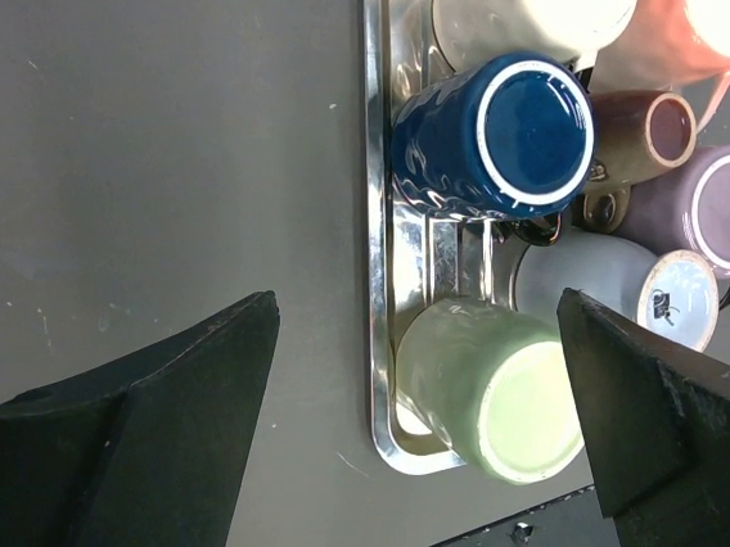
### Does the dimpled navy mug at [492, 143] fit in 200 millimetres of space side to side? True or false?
True.

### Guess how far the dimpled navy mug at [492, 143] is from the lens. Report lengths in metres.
0.236 metres.

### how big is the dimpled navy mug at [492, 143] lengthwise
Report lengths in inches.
4.4 inches.

